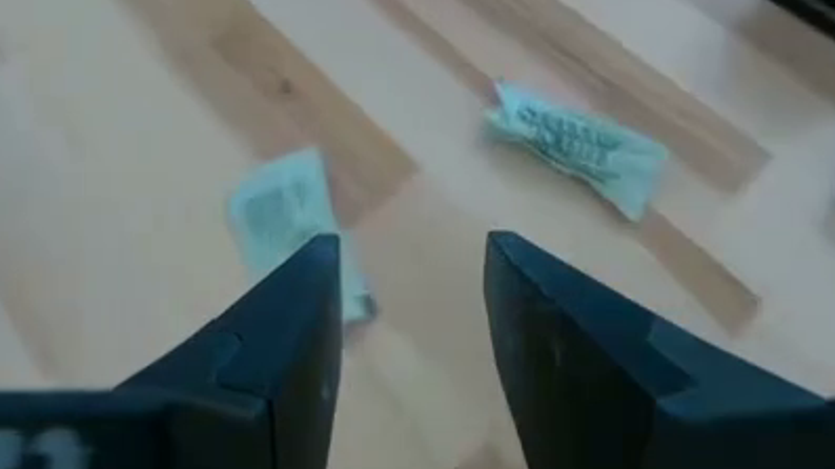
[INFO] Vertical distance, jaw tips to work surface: 11 centimeters
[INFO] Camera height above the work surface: 21 centimeters
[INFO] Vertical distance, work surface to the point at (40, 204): 0 centimeters
